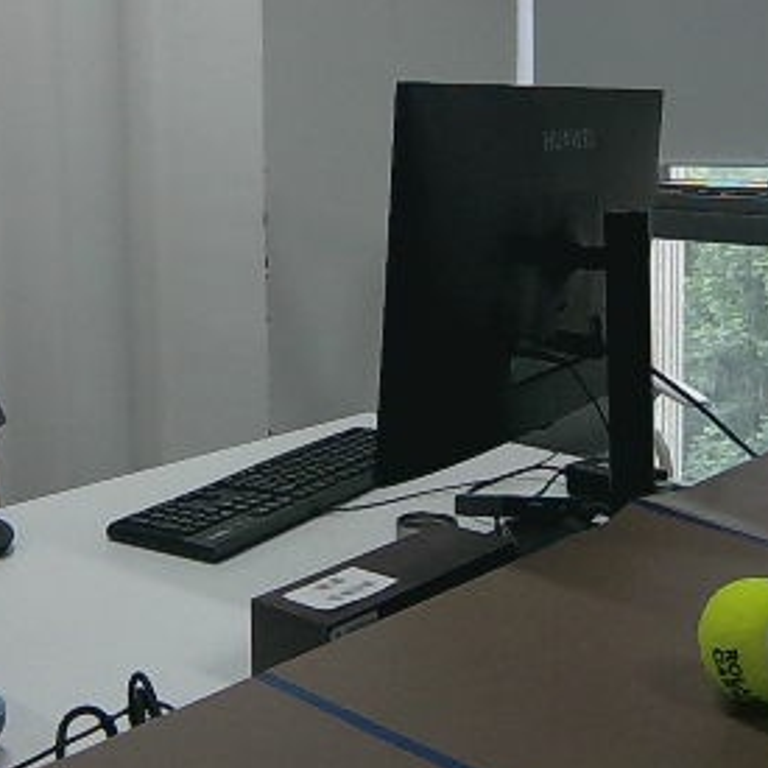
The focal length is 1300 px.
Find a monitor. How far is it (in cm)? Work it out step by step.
Location: (509, 344)
Edges: (514, 439), (526, 87)
Span in the image = √((526 - 514)² + (439 - 87)²) = 352 px
Real span ≈ 31.3 cm
Depth = focal length × real span / span in the image = 1300 × 31.3 / 352 = 115.6 cm
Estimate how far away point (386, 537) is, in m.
1.265
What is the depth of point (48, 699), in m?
0.937
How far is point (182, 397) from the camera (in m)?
2.519
